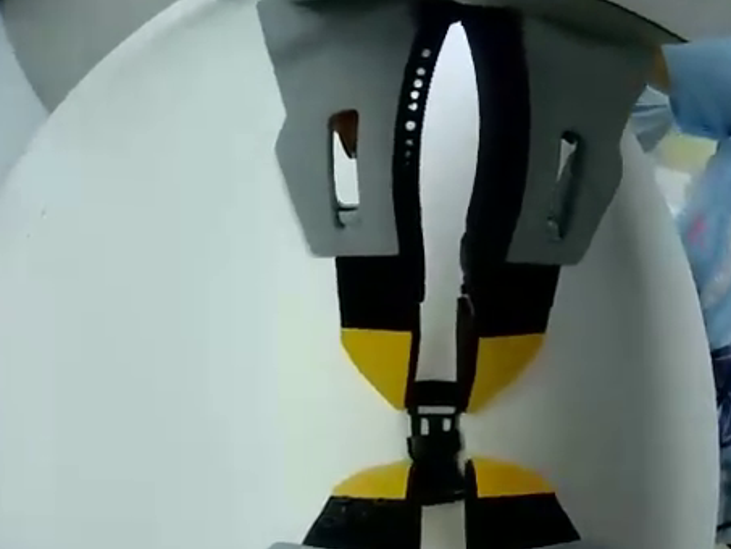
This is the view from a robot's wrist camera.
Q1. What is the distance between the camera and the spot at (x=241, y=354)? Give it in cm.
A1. 15 cm

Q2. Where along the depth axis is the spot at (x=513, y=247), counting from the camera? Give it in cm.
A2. 8 cm

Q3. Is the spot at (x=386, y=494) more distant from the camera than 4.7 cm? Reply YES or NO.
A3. YES

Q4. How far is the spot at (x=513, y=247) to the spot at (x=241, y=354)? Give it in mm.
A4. 130 mm

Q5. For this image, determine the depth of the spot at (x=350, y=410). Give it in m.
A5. 0.13 m

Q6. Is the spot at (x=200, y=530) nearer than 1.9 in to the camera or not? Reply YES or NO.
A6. NO

